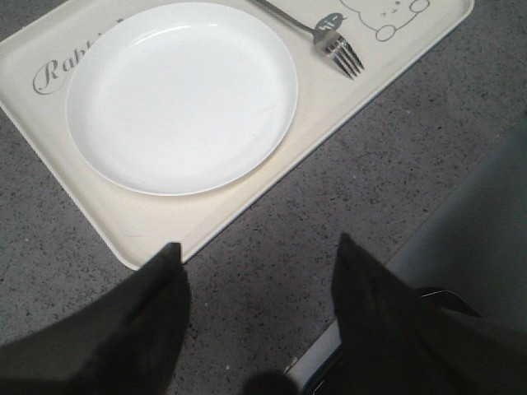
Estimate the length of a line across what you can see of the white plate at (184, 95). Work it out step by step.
Physical size ~ 18.3 cm
Edge pixels: (68, 119), (296, 77)
Apparent size = sqrt((296 - 68)**2 + (119 - 77)**2) = 232 px
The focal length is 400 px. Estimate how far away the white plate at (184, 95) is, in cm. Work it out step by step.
Depth = focal length * physical size / apparent size = 400 * 18.3 / 232 = 31.6 cm
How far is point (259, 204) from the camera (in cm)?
30.0
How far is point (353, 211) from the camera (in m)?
0.29
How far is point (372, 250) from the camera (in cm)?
28.2
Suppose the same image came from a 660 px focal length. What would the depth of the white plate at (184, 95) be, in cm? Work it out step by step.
Depth = focal length * physical size / apparent size = 660 * 18.3 / 232 = 52.1 cm
